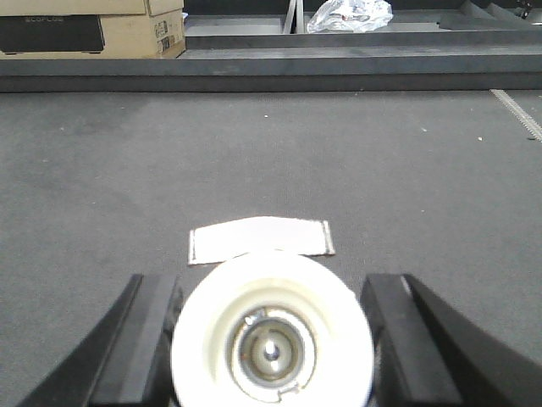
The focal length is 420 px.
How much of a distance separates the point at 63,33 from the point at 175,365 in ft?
3.243

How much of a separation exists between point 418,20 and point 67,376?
5.504ft

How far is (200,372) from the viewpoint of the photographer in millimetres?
90

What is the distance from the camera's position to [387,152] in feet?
2.365

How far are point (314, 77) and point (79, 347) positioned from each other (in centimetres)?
86.8

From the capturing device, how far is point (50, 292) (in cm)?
48.7

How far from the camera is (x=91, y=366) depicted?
7.7 centimetres

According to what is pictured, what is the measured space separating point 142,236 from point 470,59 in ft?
2.409

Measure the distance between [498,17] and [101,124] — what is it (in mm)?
1479

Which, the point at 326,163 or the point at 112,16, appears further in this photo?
the point at 112,16

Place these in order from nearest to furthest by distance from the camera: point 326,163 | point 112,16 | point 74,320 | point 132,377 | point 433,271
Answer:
1. point 132,377
2. point 74,320
3. point 433,271
4. point 326,163
5. point 112,16

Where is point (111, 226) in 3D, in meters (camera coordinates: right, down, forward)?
(-0.220, 0.051, 0.582)

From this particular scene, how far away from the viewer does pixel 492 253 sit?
52.2 cm

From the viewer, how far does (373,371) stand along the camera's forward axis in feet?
0.306

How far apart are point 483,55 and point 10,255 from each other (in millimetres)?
897

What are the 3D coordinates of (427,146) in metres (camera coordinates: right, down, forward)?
(0.273, -0.076, 0.731)

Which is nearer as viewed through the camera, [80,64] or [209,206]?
[209,206]

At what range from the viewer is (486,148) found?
718mm

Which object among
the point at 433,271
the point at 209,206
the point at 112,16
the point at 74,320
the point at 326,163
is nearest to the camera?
the point at 74,320

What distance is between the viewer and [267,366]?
0.326 ft

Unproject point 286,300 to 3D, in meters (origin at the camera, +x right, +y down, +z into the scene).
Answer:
(0.004, 0.028, 0.105)

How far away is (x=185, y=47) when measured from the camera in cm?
105.5

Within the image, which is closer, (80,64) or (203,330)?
(203,330)
